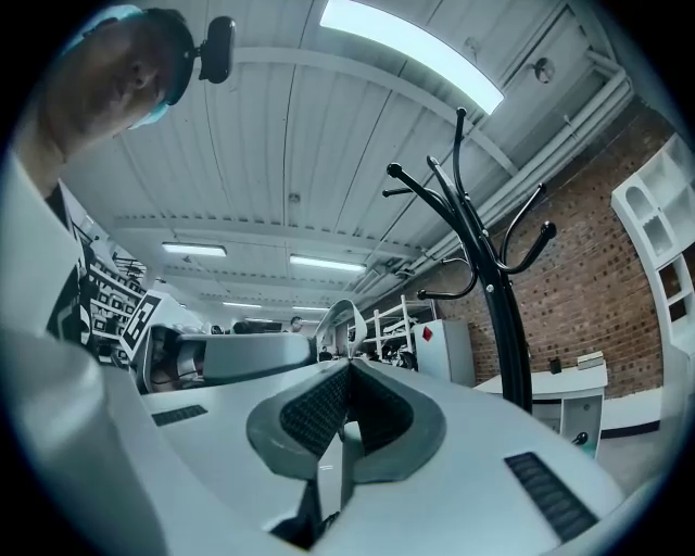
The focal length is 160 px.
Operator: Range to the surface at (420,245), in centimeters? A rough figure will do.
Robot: 276cm.
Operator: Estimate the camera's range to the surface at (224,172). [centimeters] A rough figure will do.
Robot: 129cm.
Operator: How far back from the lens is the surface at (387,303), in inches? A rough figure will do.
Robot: 154in.
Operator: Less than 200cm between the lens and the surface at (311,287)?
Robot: Nope.
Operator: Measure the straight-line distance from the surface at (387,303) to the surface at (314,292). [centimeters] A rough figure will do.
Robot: 191cm.
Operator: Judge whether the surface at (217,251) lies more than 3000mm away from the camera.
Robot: Nope.
